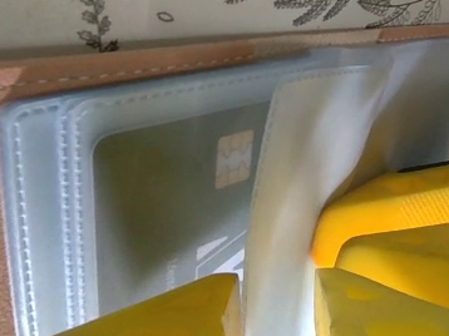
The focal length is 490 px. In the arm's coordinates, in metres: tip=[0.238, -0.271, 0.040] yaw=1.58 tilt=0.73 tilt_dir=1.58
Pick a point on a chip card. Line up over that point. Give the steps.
Chip card: at (222, 159)
Going straight down, the gripper lands at: (210, 239)
Gap right in the picture ~ 0.004 m
Gap up in the picture ~ 0.019 m
Picture right, in the arm's axes = (cos(yaw), sin(yaw)) = (cos(1.58), sin(1.58)) = (-0.009, 1.000)
Picture up, in the arm's axes = (-sin(yaw), cos(yaw)) = (-1.000, -0.009)
Move = gap right * picture right + gap up * picture up = 0.004 * (-0.009, 1.000) + 0.019 * (-1.000, -0.009) = (-0.019, 0.004) m
New position = tip + move = (0.238, -0.271) + (-0.019, 0.004) = (0.219, -0.267) m
Length of the move = sqrt((-0.019)**2 + 0.004**2) = 0.019 m
Lined up before the move (within 0.02 m)? 0.019 < 0.02, so yes
